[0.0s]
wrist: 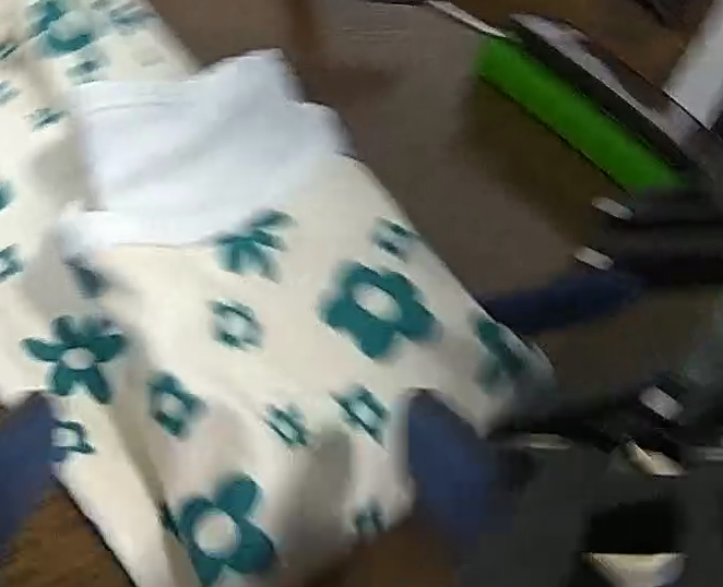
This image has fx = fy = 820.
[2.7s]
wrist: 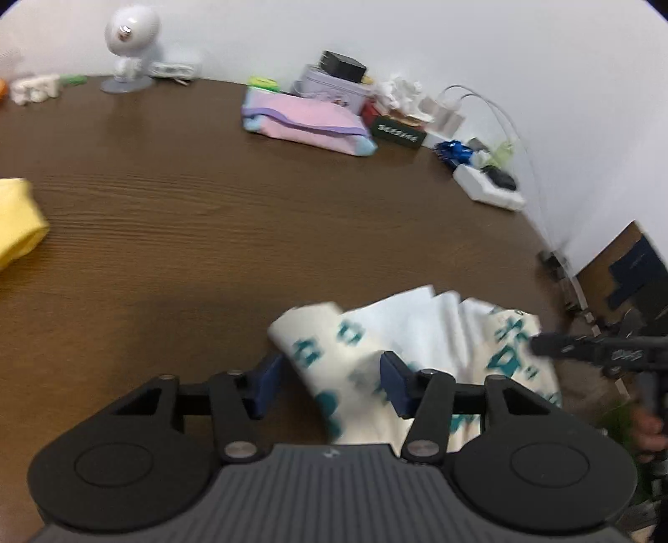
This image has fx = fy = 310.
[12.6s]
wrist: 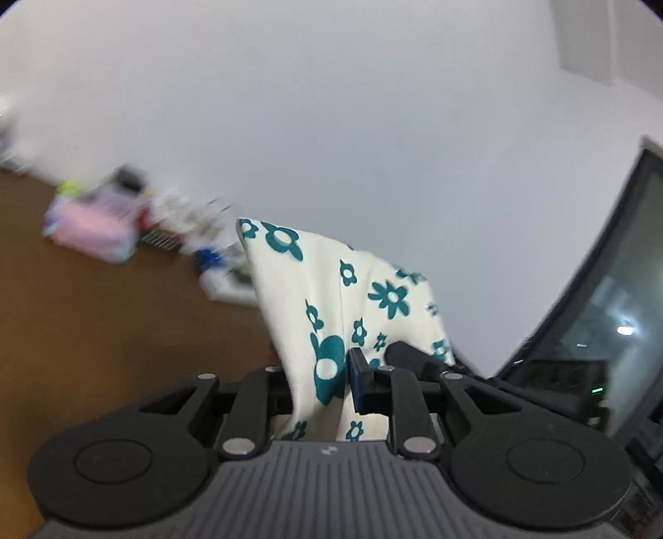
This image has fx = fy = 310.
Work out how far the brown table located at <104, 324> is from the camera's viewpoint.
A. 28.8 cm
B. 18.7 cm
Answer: A.
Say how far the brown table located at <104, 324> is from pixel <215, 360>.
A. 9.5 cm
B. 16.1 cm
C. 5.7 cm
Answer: B.
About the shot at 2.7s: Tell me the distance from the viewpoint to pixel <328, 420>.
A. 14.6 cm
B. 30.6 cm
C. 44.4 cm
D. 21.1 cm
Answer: A.
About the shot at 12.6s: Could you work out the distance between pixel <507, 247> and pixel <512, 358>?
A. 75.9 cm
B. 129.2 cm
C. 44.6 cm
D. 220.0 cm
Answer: C.
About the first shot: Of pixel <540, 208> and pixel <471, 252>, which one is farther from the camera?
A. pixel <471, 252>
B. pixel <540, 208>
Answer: B.
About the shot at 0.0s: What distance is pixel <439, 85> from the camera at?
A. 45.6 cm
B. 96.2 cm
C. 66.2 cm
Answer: A.
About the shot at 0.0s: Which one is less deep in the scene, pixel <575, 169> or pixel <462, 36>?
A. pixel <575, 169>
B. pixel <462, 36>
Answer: A.
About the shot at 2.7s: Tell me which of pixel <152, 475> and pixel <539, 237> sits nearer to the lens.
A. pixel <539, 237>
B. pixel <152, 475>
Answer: B.
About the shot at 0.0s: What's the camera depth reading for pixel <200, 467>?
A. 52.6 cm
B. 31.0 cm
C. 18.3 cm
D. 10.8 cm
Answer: C.
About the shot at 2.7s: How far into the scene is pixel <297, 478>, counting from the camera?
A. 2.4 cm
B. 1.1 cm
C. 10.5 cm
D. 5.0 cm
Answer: D.
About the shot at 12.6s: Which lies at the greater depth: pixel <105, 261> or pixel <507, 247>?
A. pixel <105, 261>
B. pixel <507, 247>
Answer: B.
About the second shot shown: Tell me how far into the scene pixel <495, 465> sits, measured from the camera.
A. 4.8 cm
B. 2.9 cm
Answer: A.
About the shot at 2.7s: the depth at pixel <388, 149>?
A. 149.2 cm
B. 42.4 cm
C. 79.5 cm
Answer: B.
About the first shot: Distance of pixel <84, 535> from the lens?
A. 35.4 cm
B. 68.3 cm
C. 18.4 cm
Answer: C.
